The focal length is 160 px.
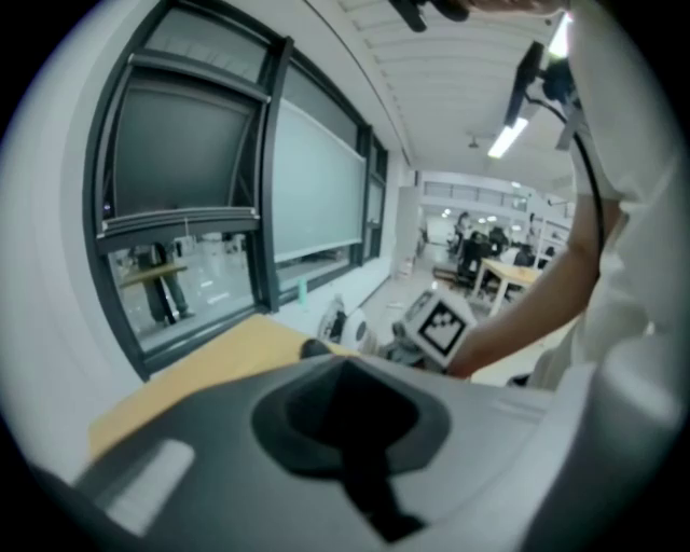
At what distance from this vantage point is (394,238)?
274.2cm

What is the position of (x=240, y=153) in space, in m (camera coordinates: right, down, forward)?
(-0.699, -0.801, 0.805)

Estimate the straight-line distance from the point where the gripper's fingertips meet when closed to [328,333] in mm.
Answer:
1210

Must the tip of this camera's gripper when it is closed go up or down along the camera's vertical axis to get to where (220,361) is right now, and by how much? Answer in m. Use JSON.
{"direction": "down", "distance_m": 0.166}

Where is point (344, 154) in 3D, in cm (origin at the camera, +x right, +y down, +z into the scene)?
(-3.4, -137.8, 160.4)

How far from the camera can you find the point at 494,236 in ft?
8.528

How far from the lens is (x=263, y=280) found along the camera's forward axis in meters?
1.050

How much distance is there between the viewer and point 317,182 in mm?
1370

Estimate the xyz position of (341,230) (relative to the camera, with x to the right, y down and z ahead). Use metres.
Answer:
(-0.072, -0.527, 1.847)

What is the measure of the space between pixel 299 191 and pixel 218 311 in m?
1.115

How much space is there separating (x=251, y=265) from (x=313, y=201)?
2.565 feet

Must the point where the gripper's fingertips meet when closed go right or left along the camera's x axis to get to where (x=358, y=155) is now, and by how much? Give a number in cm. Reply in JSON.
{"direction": "right", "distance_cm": 13.5}

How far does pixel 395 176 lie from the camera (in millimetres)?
2510

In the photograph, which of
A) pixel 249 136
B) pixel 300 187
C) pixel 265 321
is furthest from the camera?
pixel 300 187

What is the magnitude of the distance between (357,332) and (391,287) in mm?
1506

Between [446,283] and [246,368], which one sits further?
[446,283]

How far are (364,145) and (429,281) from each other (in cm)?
251.0

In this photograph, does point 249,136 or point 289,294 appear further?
point 289,294

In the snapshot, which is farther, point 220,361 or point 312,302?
point 312,302

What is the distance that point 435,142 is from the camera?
81.43 inches

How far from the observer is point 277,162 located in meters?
0.977

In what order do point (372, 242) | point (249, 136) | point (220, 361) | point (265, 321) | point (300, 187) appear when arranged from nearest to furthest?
1. point (220, 361)
2. point (265, 321)
3. point (249, 136)
4. point (300, 187)
5. point (372, 242)

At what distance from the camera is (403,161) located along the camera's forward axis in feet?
8.406

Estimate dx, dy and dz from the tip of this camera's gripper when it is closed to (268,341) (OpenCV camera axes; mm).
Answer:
(-233, 136, 311)

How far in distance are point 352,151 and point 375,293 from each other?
6.219ft

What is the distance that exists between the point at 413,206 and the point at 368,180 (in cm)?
96.6

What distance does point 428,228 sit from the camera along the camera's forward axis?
5115 millimetres
